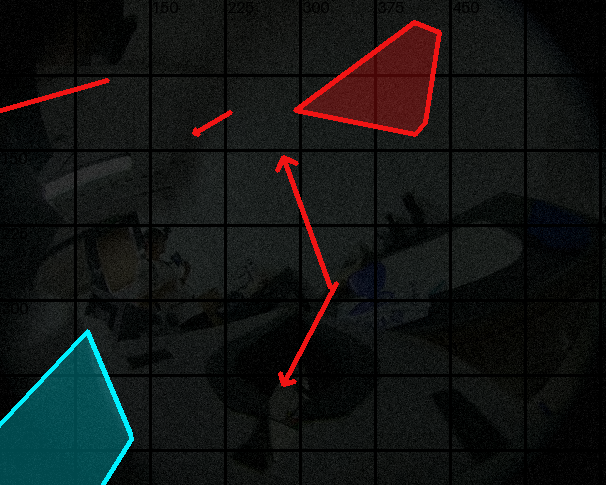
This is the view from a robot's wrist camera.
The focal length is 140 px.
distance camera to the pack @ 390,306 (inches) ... 9
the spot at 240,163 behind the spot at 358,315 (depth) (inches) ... 27
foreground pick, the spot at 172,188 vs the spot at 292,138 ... spot at 292,138
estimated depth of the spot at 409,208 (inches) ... 18
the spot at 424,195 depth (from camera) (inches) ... 18
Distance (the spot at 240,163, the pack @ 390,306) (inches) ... 48
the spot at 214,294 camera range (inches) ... 66
